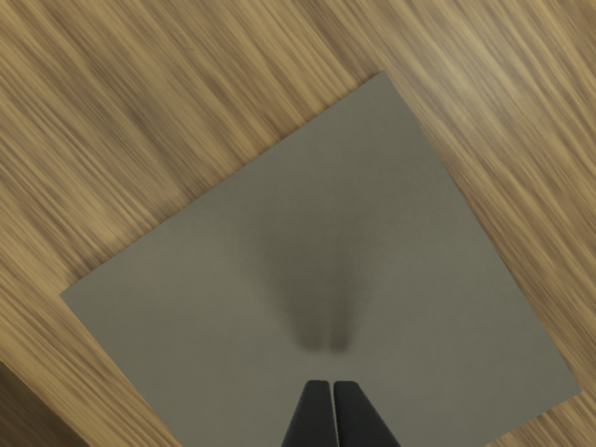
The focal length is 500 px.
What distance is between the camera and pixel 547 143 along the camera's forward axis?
12.9 centimetres

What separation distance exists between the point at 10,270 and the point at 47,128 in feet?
0.135

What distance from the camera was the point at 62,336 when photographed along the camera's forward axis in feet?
0.470

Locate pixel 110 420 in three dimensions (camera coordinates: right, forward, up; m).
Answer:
(-0.056, 0.149, -0.058)

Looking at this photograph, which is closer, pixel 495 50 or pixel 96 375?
pixel 495 50

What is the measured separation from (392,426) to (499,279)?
1.99 inches

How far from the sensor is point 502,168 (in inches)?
5.15

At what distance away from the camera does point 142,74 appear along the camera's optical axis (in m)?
0.127

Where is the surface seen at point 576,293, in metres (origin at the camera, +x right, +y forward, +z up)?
(0.077, 0.138, -0.019)

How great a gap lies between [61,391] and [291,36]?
119 millimetres

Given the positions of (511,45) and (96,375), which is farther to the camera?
(96,375)

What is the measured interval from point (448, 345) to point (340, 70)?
78 millimetres

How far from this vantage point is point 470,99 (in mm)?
127

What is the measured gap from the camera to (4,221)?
13.6 cm

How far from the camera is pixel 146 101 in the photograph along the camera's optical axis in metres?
0.128

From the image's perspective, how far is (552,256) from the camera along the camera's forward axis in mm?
136
